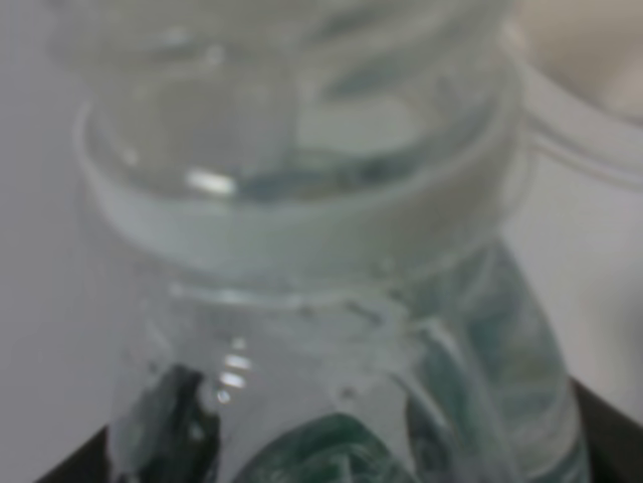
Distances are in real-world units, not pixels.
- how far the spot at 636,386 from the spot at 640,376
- Approximately 0.6 centimetres
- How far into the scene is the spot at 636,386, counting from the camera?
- Approximately 24.3 centimetres
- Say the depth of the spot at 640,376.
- Approximately 24.0 centimetres
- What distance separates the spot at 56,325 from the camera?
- Approximately 26.2 centimetres
